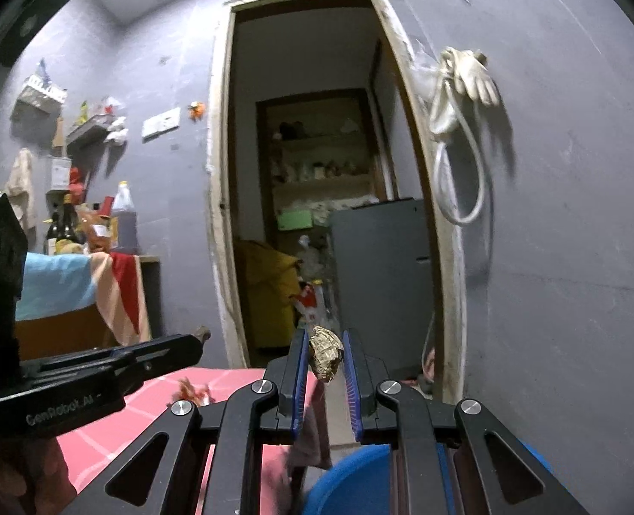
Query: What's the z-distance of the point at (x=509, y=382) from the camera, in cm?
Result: 55.9 centimetres
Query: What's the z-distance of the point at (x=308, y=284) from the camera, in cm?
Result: 169.4 centimetres
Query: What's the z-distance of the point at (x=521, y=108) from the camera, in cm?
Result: 40.3 centimetres
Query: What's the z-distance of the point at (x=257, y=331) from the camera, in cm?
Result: 171.7 centimetres
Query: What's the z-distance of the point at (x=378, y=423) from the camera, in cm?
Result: 6.5 centimetres
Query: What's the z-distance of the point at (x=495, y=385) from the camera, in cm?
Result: 63.6 centimetres
